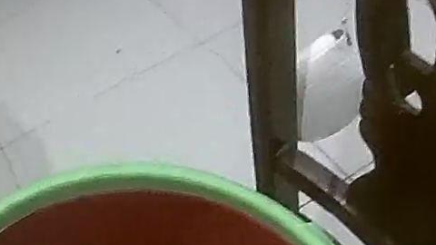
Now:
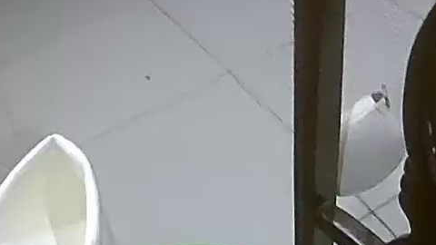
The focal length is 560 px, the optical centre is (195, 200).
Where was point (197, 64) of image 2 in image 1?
[168, 36]
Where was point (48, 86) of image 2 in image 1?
[19, 63]
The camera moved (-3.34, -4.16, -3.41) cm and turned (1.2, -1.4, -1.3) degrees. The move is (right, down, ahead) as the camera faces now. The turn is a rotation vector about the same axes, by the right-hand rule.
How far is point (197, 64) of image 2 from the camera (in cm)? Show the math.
Match in image 1: (168, 36)
Lens distortion: too large to triangulate
Estimated depth ~ 154.0 cm
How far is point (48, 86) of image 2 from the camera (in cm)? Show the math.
Match in image 1: (19, 63)
Lens distortion: too large to triangulate
Estimated depth ~ 161.4 cm
